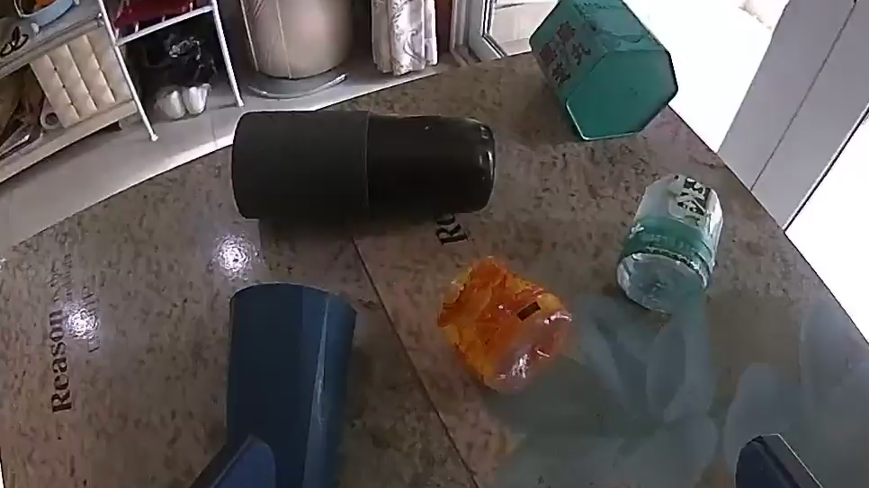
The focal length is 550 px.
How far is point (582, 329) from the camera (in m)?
0.37
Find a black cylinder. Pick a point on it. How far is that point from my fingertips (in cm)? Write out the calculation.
Where the fingertips would meet: at (513, 425), depth: about 13.1 cm
Black cylinder: at (298, 164), depth: about 33.2 cm
Forward = object depth - fingertip depth = 33.2 - 13.1 = 20.1 cm
Right of the fingertips: about -13.9 cm
Down from the fingertips: about -11.0 cm
Total distance = sqrt(forward^2 + right^2 + down^2) = sqrt(20.1^2 + (-13.9)^2 + (-11.0)^2) = 26.8 cm
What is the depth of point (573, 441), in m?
0.33
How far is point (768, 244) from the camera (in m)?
0.43
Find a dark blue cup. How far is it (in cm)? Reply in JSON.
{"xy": [292, 335], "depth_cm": 27.1}
